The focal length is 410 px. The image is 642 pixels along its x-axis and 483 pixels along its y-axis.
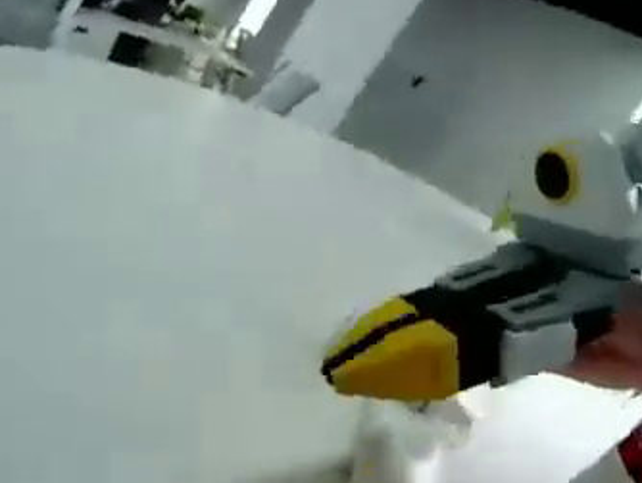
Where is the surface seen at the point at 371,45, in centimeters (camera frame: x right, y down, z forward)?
(39.2, -151.2, 284.7)

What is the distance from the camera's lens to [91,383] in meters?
0.16

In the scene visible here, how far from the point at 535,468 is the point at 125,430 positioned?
12.44 inches

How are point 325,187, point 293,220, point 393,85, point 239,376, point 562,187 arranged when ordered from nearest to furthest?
1. point 562,187
2. point 239,376
3. point 293,220
4. point 325,187
5. point 393,85

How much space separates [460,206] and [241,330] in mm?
1313

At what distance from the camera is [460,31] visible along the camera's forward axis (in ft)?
10.38

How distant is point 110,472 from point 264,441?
0.08m

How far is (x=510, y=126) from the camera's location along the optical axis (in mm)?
2706

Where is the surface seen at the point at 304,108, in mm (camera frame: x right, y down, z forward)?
(-111, -1000, 2951)

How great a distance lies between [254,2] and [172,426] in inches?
214.16

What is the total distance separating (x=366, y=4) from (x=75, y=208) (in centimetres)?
294.5

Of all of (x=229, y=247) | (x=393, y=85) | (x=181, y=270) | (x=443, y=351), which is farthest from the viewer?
(x=393, y=85)

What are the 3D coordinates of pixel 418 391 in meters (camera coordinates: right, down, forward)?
(0.035, 0.051, 0.133)

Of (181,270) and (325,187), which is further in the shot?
(325,187)

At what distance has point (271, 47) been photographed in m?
2.74

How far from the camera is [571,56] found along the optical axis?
2409 millimetres

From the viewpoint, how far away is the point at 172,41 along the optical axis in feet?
7.12

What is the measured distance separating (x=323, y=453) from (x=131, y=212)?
0.763 feet

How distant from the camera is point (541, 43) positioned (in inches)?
102.72

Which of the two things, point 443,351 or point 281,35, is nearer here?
point 443,351

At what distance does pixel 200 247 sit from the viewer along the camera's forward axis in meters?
0.31

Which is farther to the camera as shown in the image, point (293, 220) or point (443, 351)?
point (293, 220)

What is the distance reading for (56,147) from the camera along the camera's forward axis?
1.105 feet
